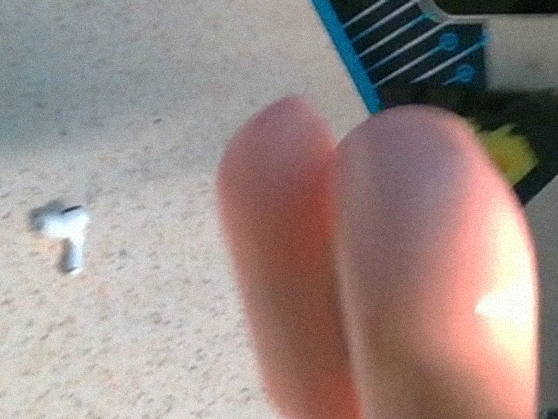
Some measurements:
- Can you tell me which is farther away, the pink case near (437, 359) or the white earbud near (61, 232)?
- the white earbud
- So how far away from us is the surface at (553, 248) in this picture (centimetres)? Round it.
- 12 cm
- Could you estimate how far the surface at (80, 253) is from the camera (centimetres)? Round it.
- 32 cm
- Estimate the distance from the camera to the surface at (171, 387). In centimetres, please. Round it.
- 33 cm
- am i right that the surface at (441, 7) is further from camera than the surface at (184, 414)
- nope
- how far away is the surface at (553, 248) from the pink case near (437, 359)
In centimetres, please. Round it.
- 6 cm
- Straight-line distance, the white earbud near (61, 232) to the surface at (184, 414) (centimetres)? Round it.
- 11 cm
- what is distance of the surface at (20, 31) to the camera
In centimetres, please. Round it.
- 36 cm
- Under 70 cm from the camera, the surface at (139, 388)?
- yep
